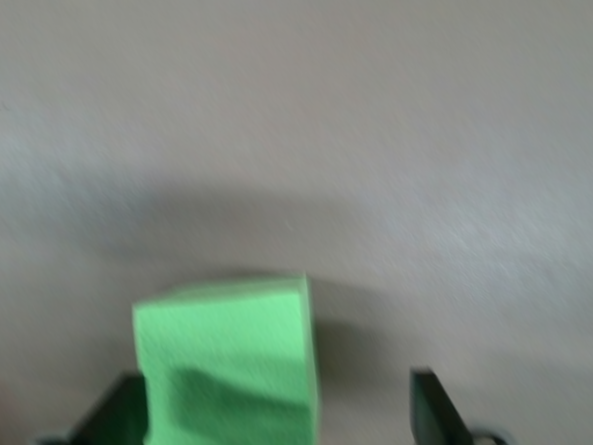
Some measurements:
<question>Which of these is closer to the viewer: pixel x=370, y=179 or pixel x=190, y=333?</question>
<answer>pixel x=190, y=333</answer>
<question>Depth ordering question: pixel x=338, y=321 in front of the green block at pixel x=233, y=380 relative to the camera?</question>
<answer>no</answer>
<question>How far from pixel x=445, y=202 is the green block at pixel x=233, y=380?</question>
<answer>125 millimeters</answer>
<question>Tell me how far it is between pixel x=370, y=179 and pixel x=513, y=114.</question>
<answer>76 millimeters</answer>
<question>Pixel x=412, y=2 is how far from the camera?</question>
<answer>213 millimeters</answer>
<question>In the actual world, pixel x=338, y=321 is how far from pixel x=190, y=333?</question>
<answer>80 millimeters</answer>
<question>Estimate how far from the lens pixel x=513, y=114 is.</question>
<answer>210 millimeters</answer>
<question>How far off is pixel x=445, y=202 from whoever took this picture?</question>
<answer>212 millimeters</answer>
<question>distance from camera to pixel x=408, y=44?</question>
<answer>213 millimeters</answer>
